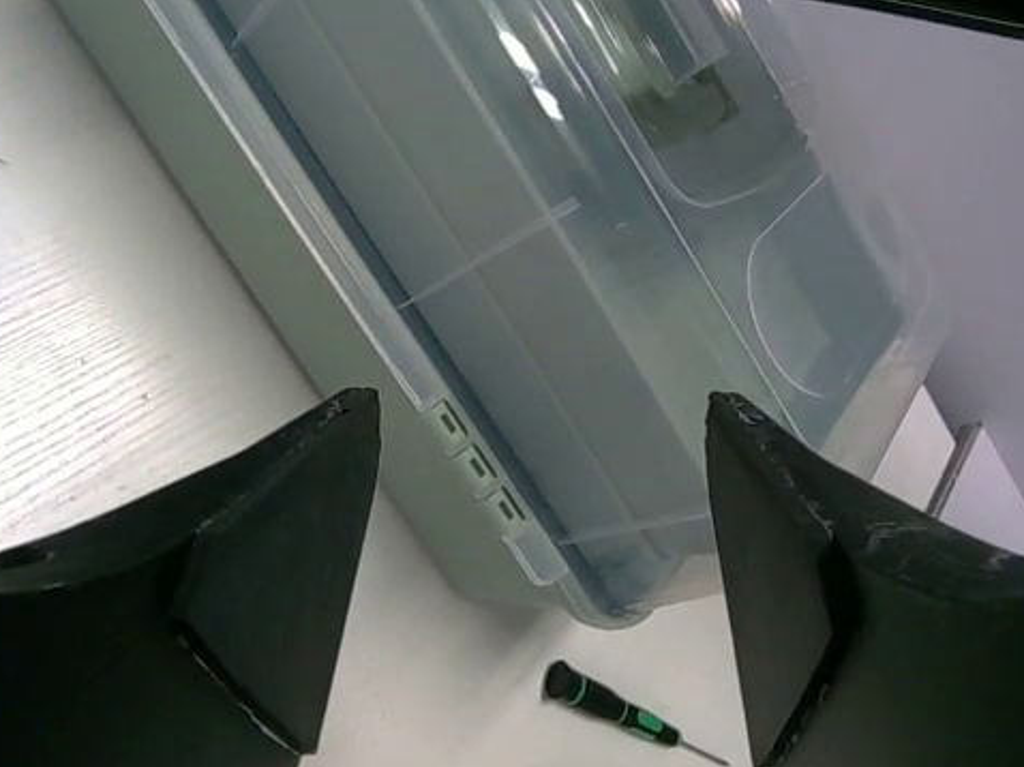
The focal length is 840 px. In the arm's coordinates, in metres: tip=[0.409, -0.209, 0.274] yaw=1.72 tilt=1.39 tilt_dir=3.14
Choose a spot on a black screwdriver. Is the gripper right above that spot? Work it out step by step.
Black screwdriver: at (620, 710)
Where the gripper would land: (137, 576)
Gap right in the picture ≈ 0.250 m
Gap up in the picture ≈ -0.045 m
Picture right, in the arm's axes = (cos(yaw), sin(yaw)) = (cos(1.72), sin(1.72)) = (-0.149, 0.989)
Picture up, in the arm's axes = (-sin(yaw), cos(yaw)) = (-0.989, -0.149)
Move = gap right × picture right + gap up × picture up = 0.250 × (-0.149, 0.989) + (-0.045) × (-0.989, -0.149) = (0.007, 0.254) m
Target = tip + move = (0.409, -0.209) + (0.007, 0.254) = (0.416, 0.045) m
Length of the move = √(0.007² + 0.254²) = 0.254 m
Lined up (within 0.02 m)? 0.254 ≥ 0.02, so no
